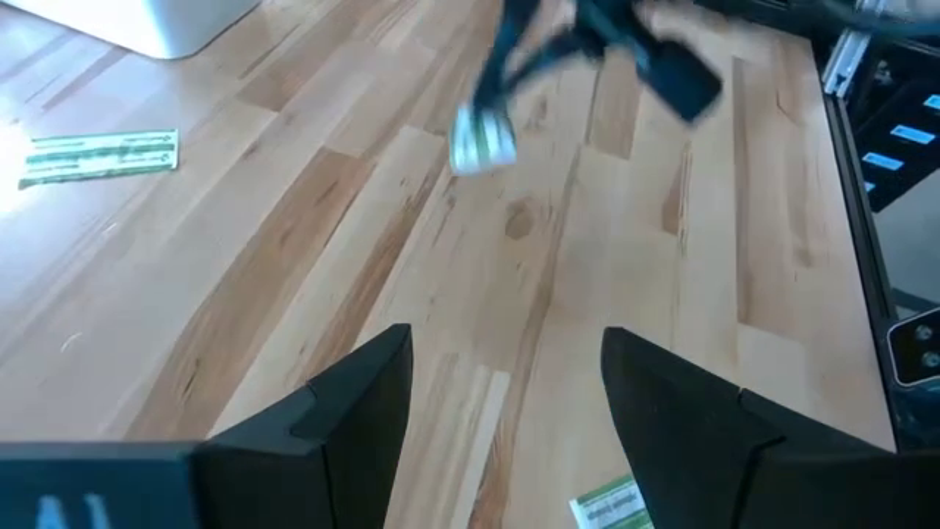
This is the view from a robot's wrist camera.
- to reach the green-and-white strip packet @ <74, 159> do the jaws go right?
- no
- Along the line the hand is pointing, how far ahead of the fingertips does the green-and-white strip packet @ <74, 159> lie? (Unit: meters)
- Roughly 0.212 meters ahead of the tips.
